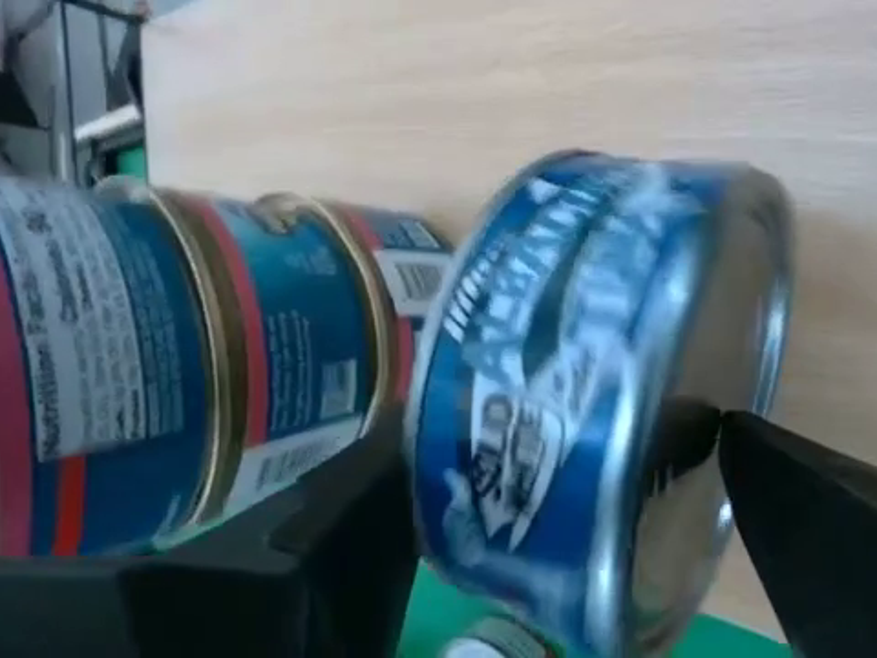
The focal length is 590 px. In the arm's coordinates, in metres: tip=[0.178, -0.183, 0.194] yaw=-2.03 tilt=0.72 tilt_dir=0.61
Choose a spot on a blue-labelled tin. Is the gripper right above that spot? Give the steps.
Blue-labelled tin: pixel (607, 366)
Spot straight below the gripper: (581, 434)
Offset right in the picture ≈ 0.022 m
Offset up in the picture ≈ 0.016 m
Picture right, in the arm's axes = (cos(yaw), sin(yaw)) = (cos(-2.03), sin(-2.03)) = (-0.443, -0.896)
Picture up, in the arm's axes = (-sin(yaw), cos(yaw)) = (0.896, -0.443)
Move = offset right × picture right + offset up × picture up = 0.022 × (-0.443, -0.896) + 0.016 × (0.896, -0.443) = (0.005, -0.027) m
Target = tip + move = (0.178, -0.183) + (0.005, -0.027) = (0.183, -0.210) m
Distance to move = √(0.005² + (-0.027)²) = 0.027 m
Lined up (within 0.02 m)? 0.027 ≥ 0.02, so no
